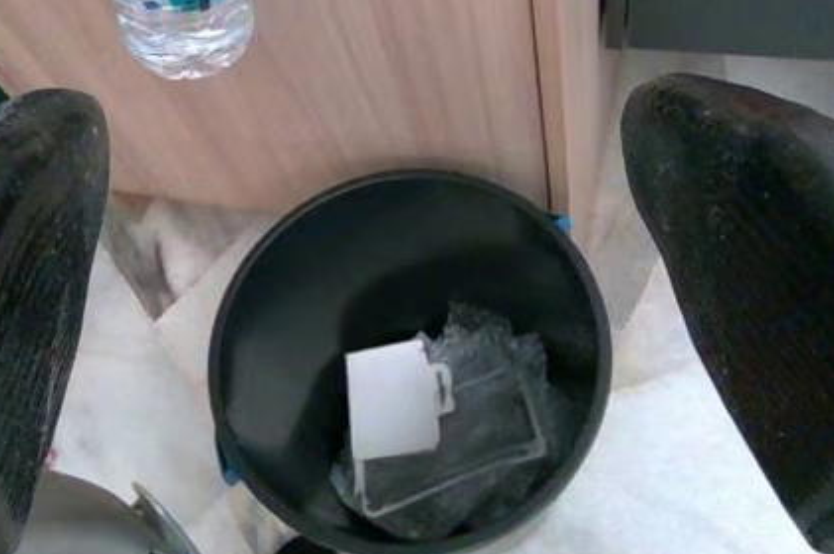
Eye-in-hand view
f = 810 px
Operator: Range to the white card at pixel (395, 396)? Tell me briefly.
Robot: About 667 millimeters.
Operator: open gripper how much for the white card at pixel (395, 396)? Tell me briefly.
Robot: Probably around 75 millimeters.
